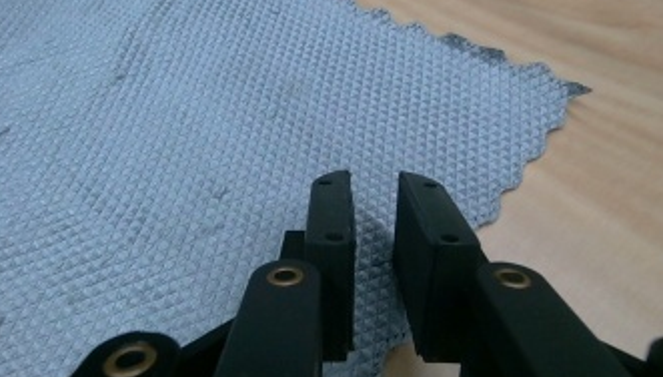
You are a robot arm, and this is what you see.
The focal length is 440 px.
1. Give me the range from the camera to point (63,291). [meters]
About 0.092 m.
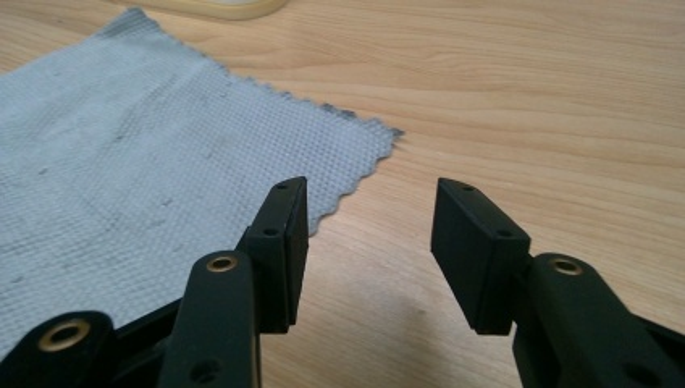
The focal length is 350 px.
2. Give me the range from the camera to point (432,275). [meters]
About 0.131 m.
